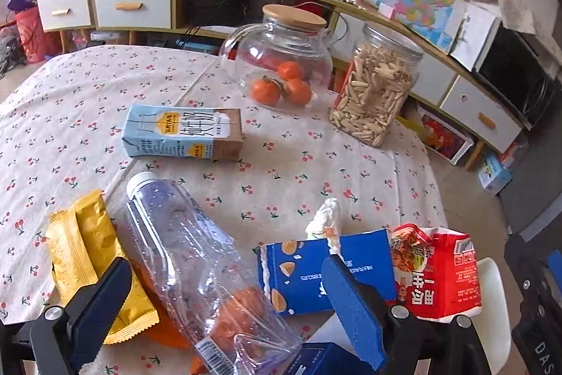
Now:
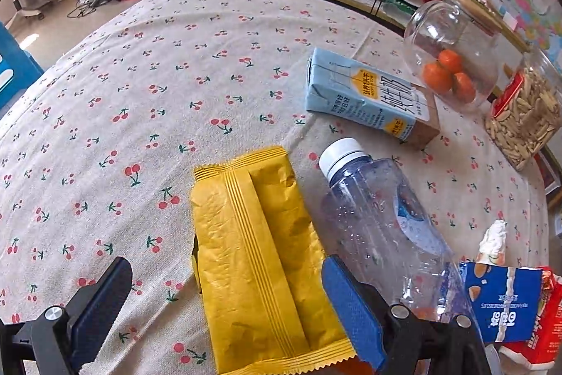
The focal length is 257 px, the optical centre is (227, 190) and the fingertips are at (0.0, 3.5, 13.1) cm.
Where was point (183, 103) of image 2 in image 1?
[48, 169]
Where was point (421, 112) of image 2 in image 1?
[221, 131]
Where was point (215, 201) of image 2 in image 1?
[57, 234]
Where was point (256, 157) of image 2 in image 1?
[84, 200]
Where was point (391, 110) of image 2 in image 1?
[188, 139]
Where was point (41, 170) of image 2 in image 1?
out of view
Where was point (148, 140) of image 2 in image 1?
[27, 201]
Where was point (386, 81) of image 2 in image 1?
[188, 115]
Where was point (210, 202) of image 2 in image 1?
[55, 234]
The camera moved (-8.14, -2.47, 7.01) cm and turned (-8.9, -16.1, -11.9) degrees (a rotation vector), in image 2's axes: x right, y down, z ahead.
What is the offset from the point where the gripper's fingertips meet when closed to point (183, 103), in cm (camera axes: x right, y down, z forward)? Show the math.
Match in image 1: (48, 169)
Lens distortion: too large to triangulate
Estimated depth ≈ 21.0 cm
Right of the camera ≈ -3.8 cm
Down from the camera ≈ -7.6 cm
From the fingertips = (right, down, depth) − fingertips = (-3.8, -7.6, 21.0) − (0.0, 3.5, 13.1) = (-3.8, -11.1, 7.9) cm
If I closed now, would that point be between the fingertips? no
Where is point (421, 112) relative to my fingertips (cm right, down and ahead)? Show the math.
Match in image 1: (221, 131)
Lens distortion: too large to triangulate
Estimated depth ≈ 15.7 cm
Right of the camera ≈ 15.8 cm
Down from the camera ≈ -6.4 cm
From the fingertips = (right, down, depth) − fingertips = (15.8, -6.4, 15.7) − (0.0, 3.5, 13.1) = (15.8, -9.9, 2.6) cm
If I closed now, would that point be between the fingertips? no
